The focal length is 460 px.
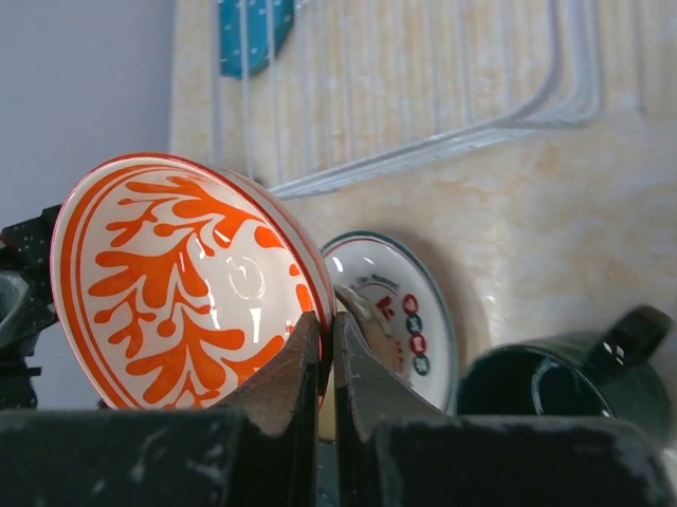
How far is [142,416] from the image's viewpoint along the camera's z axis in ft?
0.111

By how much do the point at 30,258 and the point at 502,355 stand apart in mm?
414

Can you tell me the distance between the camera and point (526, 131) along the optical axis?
30.9 cm

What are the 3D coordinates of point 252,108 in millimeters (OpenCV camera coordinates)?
(-110, -186, 587)

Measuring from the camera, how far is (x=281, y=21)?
51.0 cm

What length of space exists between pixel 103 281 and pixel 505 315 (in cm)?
25.6

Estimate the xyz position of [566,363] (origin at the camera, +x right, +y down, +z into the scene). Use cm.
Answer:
(10.6, 5.1, 20.9)

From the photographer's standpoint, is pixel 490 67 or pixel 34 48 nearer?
pixel 490 67

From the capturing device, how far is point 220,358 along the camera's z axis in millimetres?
192

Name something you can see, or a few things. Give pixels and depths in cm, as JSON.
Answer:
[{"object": "grey-rimmed plate", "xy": [406, 306], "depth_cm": 38.5}, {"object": "orange-white bowl", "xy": [179, 279], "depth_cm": 19.2}]

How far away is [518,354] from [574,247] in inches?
3.59

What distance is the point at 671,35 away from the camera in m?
0.246

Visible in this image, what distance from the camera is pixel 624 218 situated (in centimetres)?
26.4

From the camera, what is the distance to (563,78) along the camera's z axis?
29.1cm

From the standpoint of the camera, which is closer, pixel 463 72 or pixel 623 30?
pixel 623 30

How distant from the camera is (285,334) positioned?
18.5 cm

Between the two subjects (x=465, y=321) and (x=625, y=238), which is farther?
(x=465, y=321)

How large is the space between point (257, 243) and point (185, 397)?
0.070 metres
